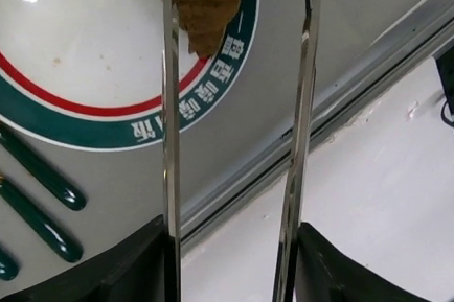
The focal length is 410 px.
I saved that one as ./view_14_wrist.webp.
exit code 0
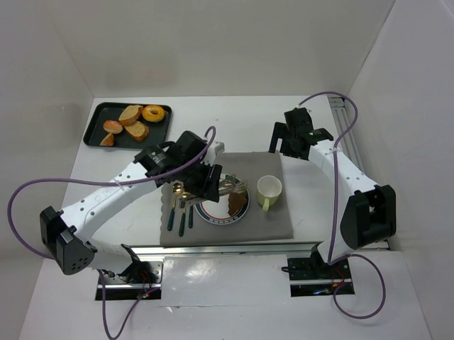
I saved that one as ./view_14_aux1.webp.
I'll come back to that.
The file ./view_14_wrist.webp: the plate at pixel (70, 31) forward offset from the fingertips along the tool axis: 0.154 m
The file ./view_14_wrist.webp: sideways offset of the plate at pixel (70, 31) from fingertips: left by 0.108 m
